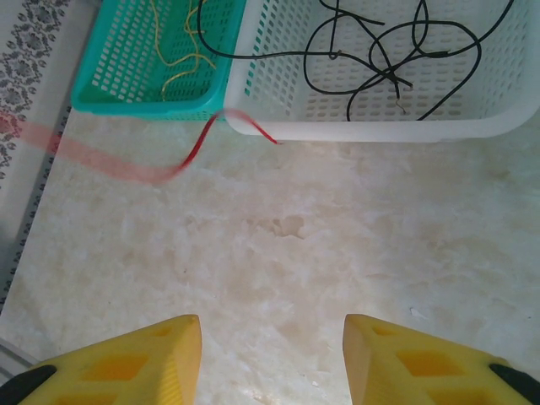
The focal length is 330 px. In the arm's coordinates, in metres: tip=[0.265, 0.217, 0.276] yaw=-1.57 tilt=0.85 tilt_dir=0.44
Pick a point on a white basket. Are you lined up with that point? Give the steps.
White basket: pixel (499, 99)
Spot straight below the gripper: (390, 313)
Gap right in the image ≈ 0.110 m
Gap up in the image ≈ 0.165 m
Image right, in the arm's axes = (cos(yaw), sin(yaw)) = (cos(-1.57), sin(-1.57)) = (0.001, -1.000)
Image up, in the arm's axes = (-sin(yaw), cos(yaw)) = (1.000, 0.001)
Move = gap right * image right + gap up * image up = 0.110 * (0.001, -1.000) + 0.165 * (1.000, 0.001) = (0.165, -0.110) m
Target = tip + move = (0.265, 0.217) + (0.165, -0.110) = (0.430, 0.107) m
Length of the move = sqrt(0.165^2 + (-0.110)^2) = 0.198 m
Lined up (within 0.02 m)? 0.198 >= 0.02, so no
